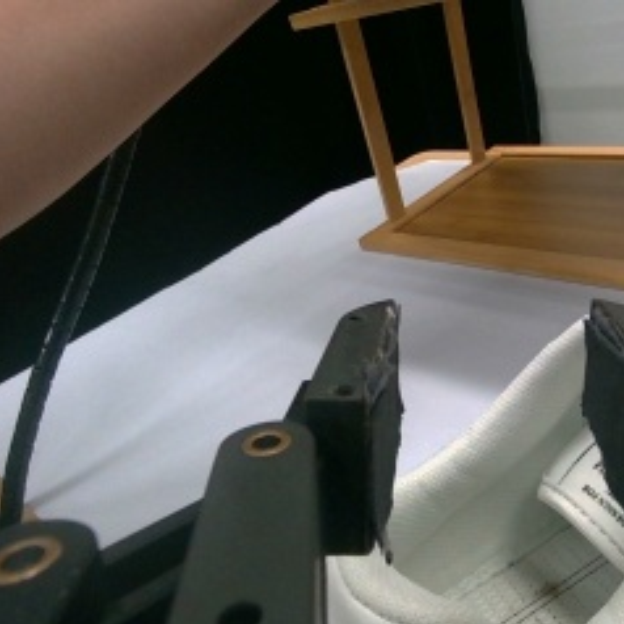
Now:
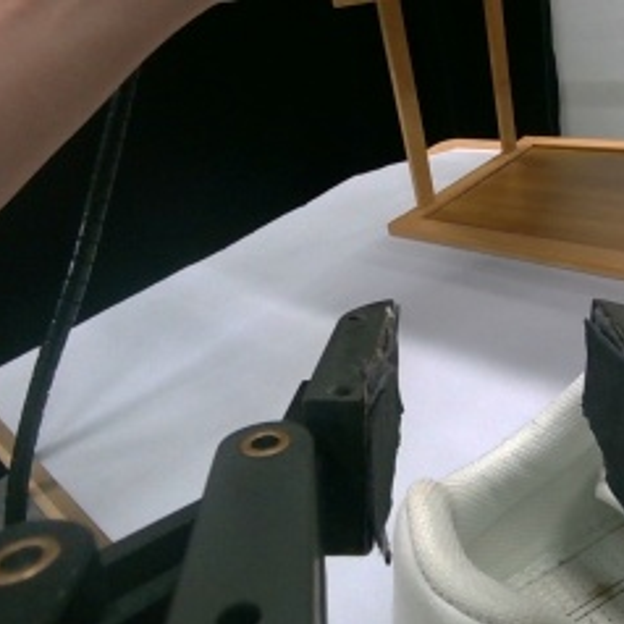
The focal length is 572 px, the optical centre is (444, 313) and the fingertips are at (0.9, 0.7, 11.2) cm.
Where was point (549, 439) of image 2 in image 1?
[485, 444]
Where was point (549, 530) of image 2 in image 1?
[498, 533]
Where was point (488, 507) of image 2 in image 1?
[430, 513]
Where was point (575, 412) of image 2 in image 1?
[511, 418]
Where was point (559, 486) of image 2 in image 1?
[502, 490]
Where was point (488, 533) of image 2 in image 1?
[435, 538]
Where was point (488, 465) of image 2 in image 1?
[426, 472]
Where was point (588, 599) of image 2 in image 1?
[535, 598]
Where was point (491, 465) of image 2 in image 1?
[428, 473]
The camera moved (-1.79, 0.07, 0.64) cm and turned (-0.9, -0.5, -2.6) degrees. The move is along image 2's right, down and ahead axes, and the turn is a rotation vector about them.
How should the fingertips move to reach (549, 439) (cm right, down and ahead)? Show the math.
Same point in image 1: (485, 444)
Lens distortion: small
Without the rotation = (485, 444) rotated by (0.9, 0.5, 2.6) degrees = (484, 436)
Disparity in x = 484 − 549 = -65 px
Pixels from centre = 484 − 444 = 40 px
Depth = (focal length × move right − pixels from centre × move ahead) ÷ disparity = (572 × (-1.79) − 40 × 0.64) ÷ (-65) = (-1023.88 − 25.6) ÷ (-65) = -1049.48 ÷ (-65) = 16.1 cm
Right of the camera = (x − centre x) × depth ÷ focal length = (549 − 444) × 16.1 ÷ 572 = 3.0 cm
Down from the camera = (y − centre y) × depth ÷ focal length = (439 − 313) × 16.1 ÷ 572 = 3.5 cm
Offset = (right, down, depth) − fingertips = (3.0, 3.5, 16.1) − (0.9, 0.7, 11.2) = (2.1, 2.8, 4.9) cm
If I closed now, would that point be between the fingertips? no
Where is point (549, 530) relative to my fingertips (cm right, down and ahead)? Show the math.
Same point in image 1: (498, 533)
Lens distortion: small
Without the rotation = (498, 533) rotated by (0.9, 0.5, 2.6) degrees = (493, 525)
Disparity in x = 493 − 549 = -56 px
Pixels from centre = 493 − 444 = 49 px
Depth = (focal length × move right − pixels from centre × move ahead) ÷ disparity = (572 × (-1.79) − 49 × 0.64) ÷ (-56) = (-1023.88 − 31.36) ÷ (-56) = -1055.24 ÷ (-56) = 18.8 cm
Right of the camera = (x − centre x) × depth ÷ focal length = (549 − 444) × 18.8 ÷ 572 = 3.5 cm
Down from the camera = (y − centre y) × depth ÷ focal length = (530 − 313) × 18.8 ÷ 572 = 7.1 cm
Offset = (right, down, depth) − fingertips = (3.5, 7.1, 18.8) − (0.9, 0.7, 11.2) = (2.6, 6.4, 7.6) cm
If I closed now, would that point be between the fingertips? no
